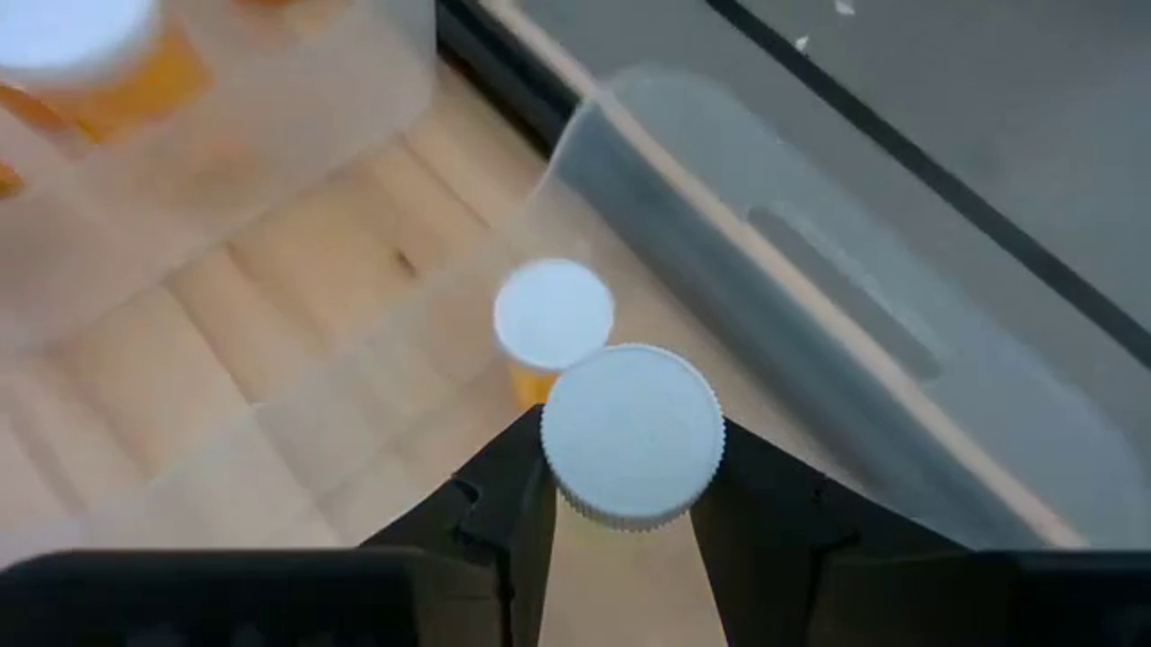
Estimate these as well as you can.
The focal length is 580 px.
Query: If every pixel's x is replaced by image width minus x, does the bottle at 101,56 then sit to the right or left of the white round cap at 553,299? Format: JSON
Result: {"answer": "right"}
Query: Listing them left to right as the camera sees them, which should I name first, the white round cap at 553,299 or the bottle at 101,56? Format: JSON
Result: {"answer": "the bottle"}
